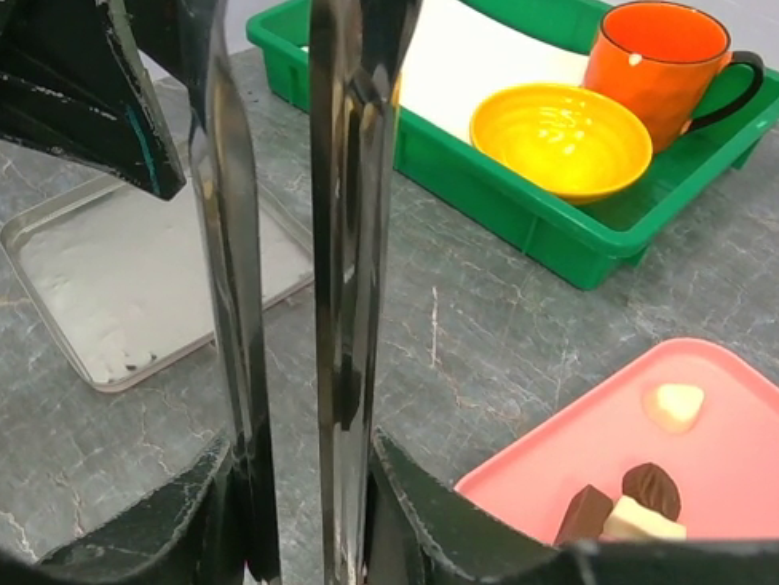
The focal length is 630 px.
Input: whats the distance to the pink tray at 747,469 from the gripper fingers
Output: The gap is 31.6 centimeters.
